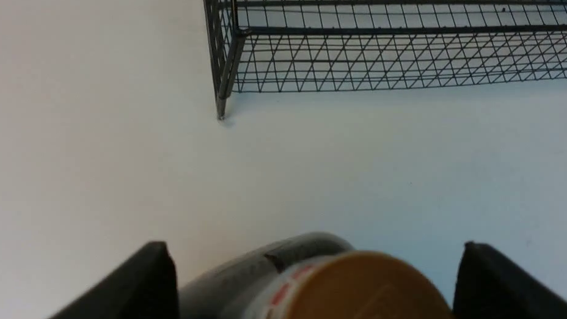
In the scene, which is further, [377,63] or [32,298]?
[377,63]

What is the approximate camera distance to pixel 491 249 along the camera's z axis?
0.108 metres

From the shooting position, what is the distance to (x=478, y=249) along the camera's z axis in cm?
10.8

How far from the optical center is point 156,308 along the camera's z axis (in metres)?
0.103

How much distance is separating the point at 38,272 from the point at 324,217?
0.593 feet

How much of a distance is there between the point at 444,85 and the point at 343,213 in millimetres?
142

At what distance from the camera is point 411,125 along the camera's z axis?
16.86 inches

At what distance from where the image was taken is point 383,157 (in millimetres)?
412

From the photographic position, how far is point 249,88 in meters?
0.406

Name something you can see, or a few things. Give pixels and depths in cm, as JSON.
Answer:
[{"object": "gold cap", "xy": [363, 308], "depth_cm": 8.8}]

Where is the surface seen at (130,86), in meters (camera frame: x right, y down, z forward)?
(-0.106, -0.051, 0.386)

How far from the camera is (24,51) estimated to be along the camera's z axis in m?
0.378

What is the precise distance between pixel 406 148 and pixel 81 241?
0.777 feet

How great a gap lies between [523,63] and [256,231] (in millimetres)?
285

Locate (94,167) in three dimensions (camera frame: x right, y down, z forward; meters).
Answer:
(-0.121, 0.005, 0.361)

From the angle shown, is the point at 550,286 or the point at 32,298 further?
the point at 550,286

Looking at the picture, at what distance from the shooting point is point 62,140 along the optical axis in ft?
1.190

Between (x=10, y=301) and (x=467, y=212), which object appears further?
(x=467, y=212)
